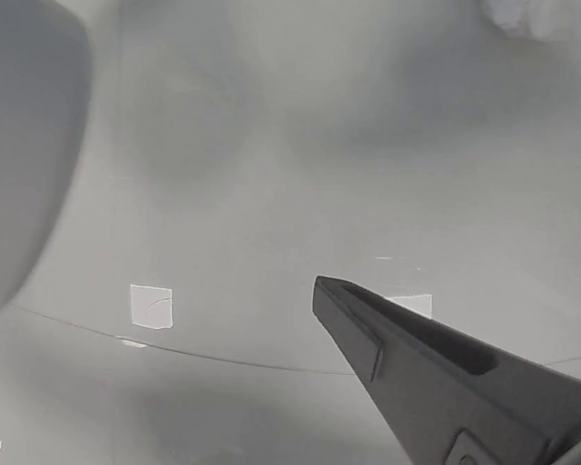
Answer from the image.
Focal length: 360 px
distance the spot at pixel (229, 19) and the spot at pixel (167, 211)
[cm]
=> Approximately 22.5 centimetres.
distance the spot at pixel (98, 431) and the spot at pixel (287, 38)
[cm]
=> Approximately 52.0 centimetres.
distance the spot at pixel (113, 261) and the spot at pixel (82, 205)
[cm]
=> Approximately 8.9 centimetres.
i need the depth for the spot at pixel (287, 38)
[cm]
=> About 33.5 centimetres.
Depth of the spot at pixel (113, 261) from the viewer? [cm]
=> Approximately 40.2 centimetres.
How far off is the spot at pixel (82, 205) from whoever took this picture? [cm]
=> Estimated at 41.5 centimetres.
